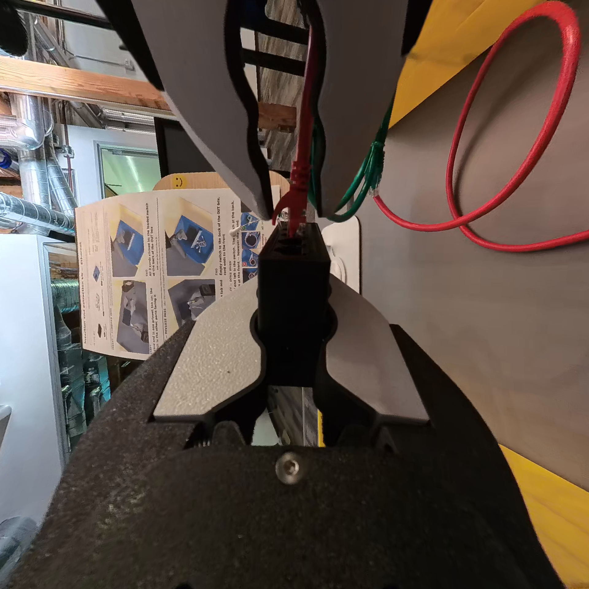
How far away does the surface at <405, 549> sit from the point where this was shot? 1.6 inches
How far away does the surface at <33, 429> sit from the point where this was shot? 86.9 inches
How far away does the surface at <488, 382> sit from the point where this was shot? 9.3 inches
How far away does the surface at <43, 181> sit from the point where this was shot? 103.1 inches
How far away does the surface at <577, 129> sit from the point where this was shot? 6.8 inches
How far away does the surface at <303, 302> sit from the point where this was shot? 3.3 inches
